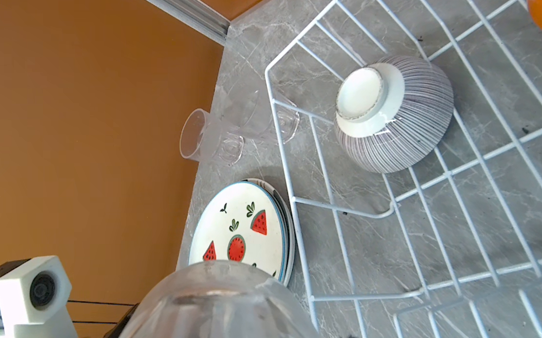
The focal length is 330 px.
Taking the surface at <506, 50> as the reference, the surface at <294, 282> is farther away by 102 mm.
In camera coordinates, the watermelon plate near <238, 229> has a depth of 484 mm.
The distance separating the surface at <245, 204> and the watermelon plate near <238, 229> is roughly 36 mm.
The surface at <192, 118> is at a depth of 567 mm.
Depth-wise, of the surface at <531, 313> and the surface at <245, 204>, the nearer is the surface at <531, 313>.
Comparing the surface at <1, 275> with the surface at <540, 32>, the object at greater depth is the surface at <540, 32>.
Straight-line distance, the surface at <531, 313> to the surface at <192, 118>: 478 mm.
